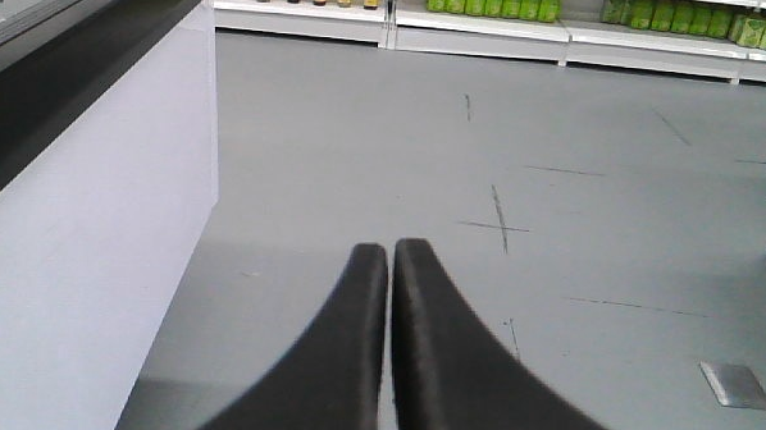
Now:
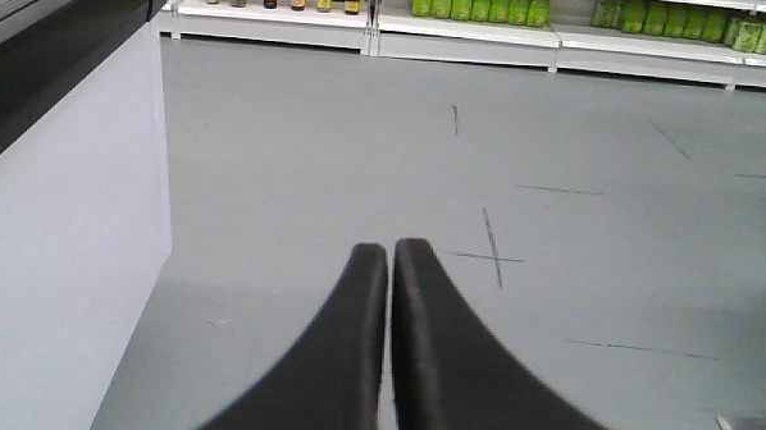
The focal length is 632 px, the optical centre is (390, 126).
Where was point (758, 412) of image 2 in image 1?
[739, 360]
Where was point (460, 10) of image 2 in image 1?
[474, 6]
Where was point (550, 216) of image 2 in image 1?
[554, 193]
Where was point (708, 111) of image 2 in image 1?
[712, 103]
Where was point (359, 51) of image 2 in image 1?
[377, 45]
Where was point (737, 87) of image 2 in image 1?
[741, 81]
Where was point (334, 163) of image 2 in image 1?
[355, 143]
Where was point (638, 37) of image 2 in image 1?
[646, 33]
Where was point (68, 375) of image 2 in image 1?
[147, 274]
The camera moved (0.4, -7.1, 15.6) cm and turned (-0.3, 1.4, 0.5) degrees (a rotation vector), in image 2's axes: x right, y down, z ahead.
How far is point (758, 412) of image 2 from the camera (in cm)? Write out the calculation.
Match in image 1: (739, 360)
Lens distortion: small
With the camera's turn undone = (739, 360) rotated by (0.3, -1.4, -0.5) degrees = (720, 350)
Disparity in y = 350 − 412 = -62 px
Pixels from centre = 350 − 126 = 224 px
Depth = (focal length × move down − pixels from centre × move ahead) ÷ disparity = (632 × (-7.1) − 224 × 15.6) ÷ (-62) = (-4487.2 − 3494.4) ÷ (-62) = -7981.6 ÷ (-62) = 128.7 cm
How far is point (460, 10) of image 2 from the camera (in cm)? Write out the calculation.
Match in image 1: (474, 6)
Lens distortion: small
With the camera's turn undone = (474, 6) rotated by (0.3, -1.4, -0.5) degrees = (457, 2)
Disparity in y = 2 − 10 = -8 px, too small to triangulate
Estimated depth ≈ 321.1 cm
